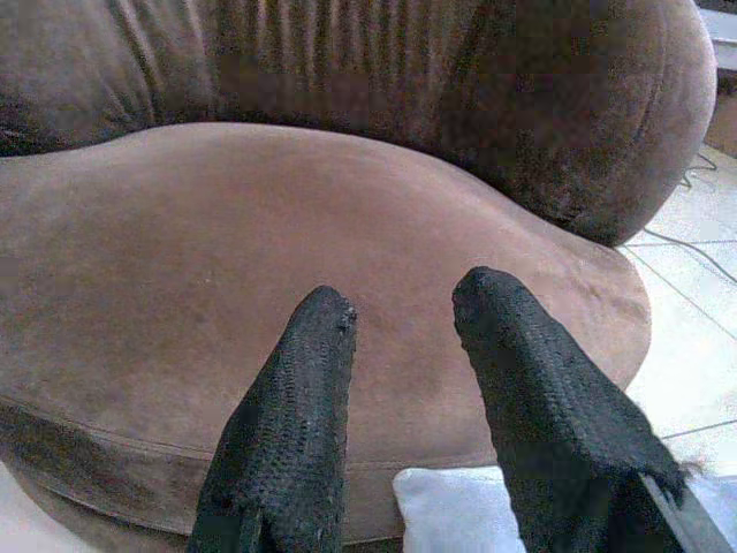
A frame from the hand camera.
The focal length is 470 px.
- camera-to-point at (x=255, y=207) distance: 43 centimeters
- the point at (x=270, y=430) depth: 6 centimeters
- the point at (x=276, y=279) to the point at (x=162, y=156) dist: 24 centimeters
- greater camera distance (the point at (x=430, y=468), the point at (x=57, y=217)): the point at (x=57, y=217)
- sensor-to-point at (x=328, y=123) distance: 69 centimeters
- 3D distance between the point at (x=270, y=430) and the point at (x=430, y=468): 30 centimeters
- depth of the point at (x=276, y=279): 37 centimeters
